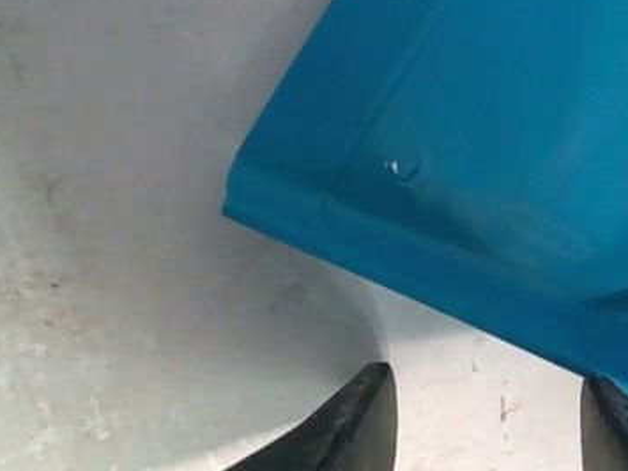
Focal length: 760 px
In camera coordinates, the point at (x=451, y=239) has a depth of 14.0 centimeters.
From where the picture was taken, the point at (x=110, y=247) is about 12.5 centimeters away.
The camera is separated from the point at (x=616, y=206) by 14.9 centimeters.
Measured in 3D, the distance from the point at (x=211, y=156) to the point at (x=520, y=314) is 6.5 centimeters.
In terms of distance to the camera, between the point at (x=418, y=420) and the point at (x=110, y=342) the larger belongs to the point at (x=418, y=420).
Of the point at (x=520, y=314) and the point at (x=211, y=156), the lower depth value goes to the point at (x=211, y=156).
